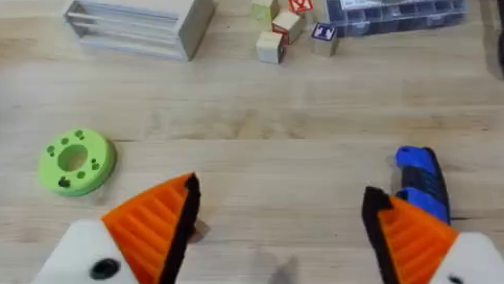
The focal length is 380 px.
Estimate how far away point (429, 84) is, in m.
0.500
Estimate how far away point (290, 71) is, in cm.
52.5
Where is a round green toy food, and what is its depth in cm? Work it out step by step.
Pixel: (77, 160)
Edge pixels: (50, 188), (103, 136)
Size in the image = √((103 - 50)² + (188 - 136)²) = 74 px
Physical size ≈ 8.6 cm
Depth = focal length · physical size / size in the image = 380 · 8.6 / 74 = 44.2 cm
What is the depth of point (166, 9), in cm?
51.9
